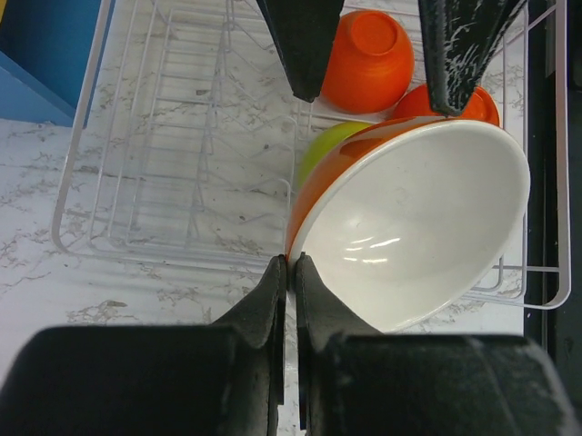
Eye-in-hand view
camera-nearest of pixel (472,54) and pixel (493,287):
pixel (472,54)
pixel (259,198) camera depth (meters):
0.392
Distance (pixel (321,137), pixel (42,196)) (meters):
0.309
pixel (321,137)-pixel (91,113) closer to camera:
pixel (321,137)
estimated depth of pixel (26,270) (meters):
0.372
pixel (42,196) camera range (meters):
0.385
